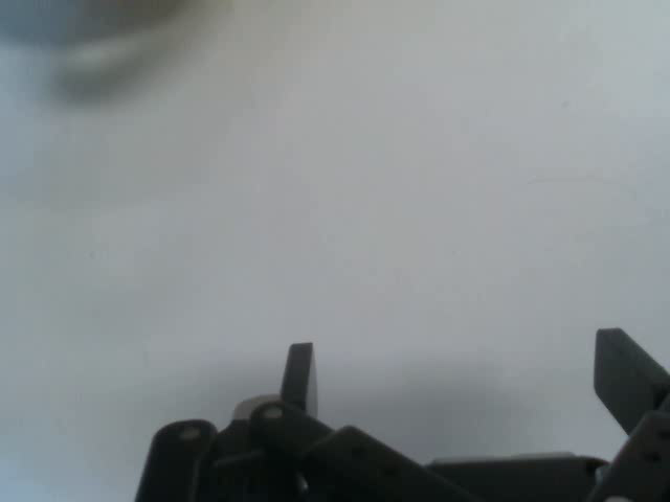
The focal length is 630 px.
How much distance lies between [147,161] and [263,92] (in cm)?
7.4

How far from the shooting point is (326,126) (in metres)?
0.325

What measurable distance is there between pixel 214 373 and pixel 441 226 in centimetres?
14.6

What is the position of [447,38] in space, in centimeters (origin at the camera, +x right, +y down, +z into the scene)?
(5.4, -10.4, 31.1)

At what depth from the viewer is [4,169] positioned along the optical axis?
359 mm

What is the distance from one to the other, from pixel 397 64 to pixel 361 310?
0.126 m

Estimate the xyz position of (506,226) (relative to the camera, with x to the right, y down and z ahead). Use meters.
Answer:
(0.084, -0.012, 0.312)

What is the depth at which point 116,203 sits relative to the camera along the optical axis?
1.144ft

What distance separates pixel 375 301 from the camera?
0.327 metres

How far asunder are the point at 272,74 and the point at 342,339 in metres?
0.142

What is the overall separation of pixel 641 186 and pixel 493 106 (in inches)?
3.08

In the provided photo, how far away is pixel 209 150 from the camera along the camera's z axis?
33.7cm

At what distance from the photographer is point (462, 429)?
32.3cm

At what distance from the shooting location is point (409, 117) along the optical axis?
316mm

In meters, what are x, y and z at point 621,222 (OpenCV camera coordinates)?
(0.135, -0.013, 0.302)

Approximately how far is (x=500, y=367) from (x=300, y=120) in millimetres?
161

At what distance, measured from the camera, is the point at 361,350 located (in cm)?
33.0

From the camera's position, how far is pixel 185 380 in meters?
0.349
